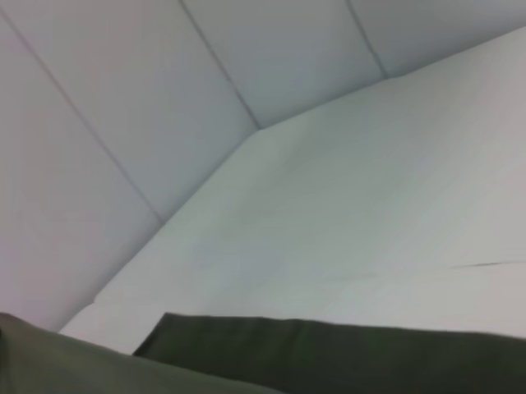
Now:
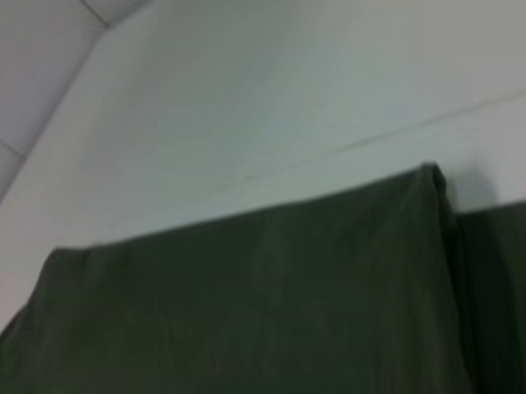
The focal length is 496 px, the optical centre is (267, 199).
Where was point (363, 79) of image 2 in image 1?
[494, 210]
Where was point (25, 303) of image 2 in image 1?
[140, 345]
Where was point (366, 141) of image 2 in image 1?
[490, 265]
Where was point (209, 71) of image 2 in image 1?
[344, 180]
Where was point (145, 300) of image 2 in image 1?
[250, 364]
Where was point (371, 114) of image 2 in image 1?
[497, 242]
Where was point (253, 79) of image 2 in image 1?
[385, 193]
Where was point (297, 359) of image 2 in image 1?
out of view
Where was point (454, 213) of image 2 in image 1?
out of view
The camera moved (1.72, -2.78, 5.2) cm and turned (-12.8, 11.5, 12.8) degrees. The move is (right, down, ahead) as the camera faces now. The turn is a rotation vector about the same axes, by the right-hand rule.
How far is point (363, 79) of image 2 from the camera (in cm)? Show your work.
Same point in image 1: (494, 210)
Lens distortion: small
Without the rotation = (494, 210) rotated by (12.8, -11.5, -12.8) degrees = (372, 63)
Disparity in y = 63 - 79 = -16 px
Pixels from centre = 63 - 199 = -136 px
Depth = (focal length * move down - pixels from centre * move ahead) / disparity = (496 * (-2.78) - (-136) * 5.2) / (-16) = (-1378.88 - (-707.2)) / (-16) = -671.68 / (-16) = 42.0 cm
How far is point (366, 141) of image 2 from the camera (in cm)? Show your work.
Same point in image 1: (490, 265)
Lens distortion: small
Without the rotation = (490, 265) rotated by (12.8, -11.5, -12.8) degrees = (376, 116)
Disparity in y = 116 - 141 = -25 px
Pixels from centre = 116 - 199 = -83 px
Depth = (focal length * move down - pixels from centre * move ahead) / disparity = (496 * (-2.78) - (-83) * 5.2) / (-25) = (-1378.88 - (-431.6)) / (-25) = -947.28 / (-25) = 37.9 cm
